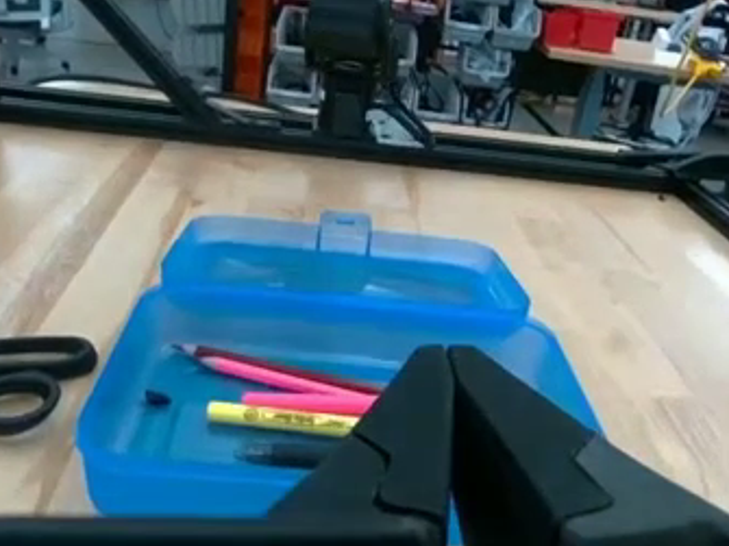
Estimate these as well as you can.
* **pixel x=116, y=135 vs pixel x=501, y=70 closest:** pixel x=116, y=135
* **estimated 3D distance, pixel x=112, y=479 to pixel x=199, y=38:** 2.441 m
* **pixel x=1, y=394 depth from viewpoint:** 0.333 m
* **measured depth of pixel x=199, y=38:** 2.477 m
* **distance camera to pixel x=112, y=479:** 0.265 m
